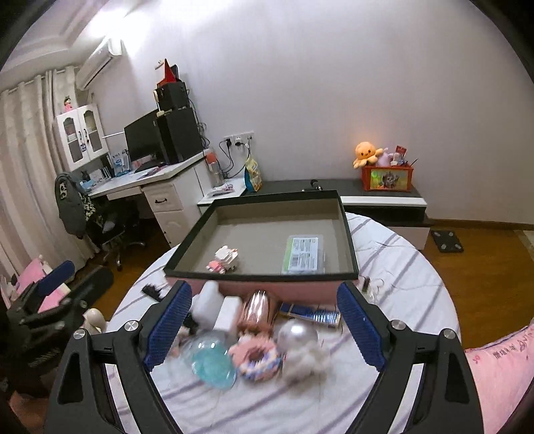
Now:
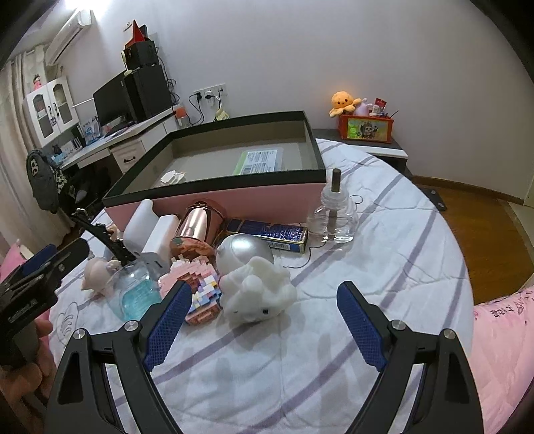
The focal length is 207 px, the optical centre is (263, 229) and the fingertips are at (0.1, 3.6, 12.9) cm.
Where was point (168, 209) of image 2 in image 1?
[231, 291]
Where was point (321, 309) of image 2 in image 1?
[347, 370]
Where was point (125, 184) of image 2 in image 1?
[180, 254]
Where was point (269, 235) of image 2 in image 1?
[313, 318]
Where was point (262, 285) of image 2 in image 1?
[314, 361]
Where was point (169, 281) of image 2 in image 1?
[240, 352]
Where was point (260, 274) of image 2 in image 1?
[313, 354]
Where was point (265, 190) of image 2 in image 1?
[312, 284]
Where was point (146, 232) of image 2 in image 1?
[214, 309]
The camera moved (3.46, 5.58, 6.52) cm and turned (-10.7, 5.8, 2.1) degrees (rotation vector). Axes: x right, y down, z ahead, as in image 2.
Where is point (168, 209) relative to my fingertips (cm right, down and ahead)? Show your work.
In image 1: (231, 291)
Lens distortion: too large to triangulate
Estimated depth ≈ 20.7 cm
Right of the camera ≈ -10.3 cm
Down from the camera ≈ -2.1 cm
From the fingertips = (right, down, depth) - fingertips = (-10.3, -2.1, 20.7) - (0.1, 3.6, 12.9) = (-10.4, -5.7, 7.8) cm
Is that point where the fingertips would close? no
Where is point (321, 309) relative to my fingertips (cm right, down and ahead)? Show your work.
In image 1: (347, 370)
Lens distortion: too large to triangulate
Estimated depth ≈ 14.0 cm
Right of the camera ≈ 4.3 cm
Down from the camera ≈ 6.0 cm
From the fingertips = (right, down, depth) - fingertips = (4.3, 6.0, 14.0) - (0.1, 3.6, 12.9) = (4.2, 2.4, 1.1) cm
Is that point where the fingertips would close? no
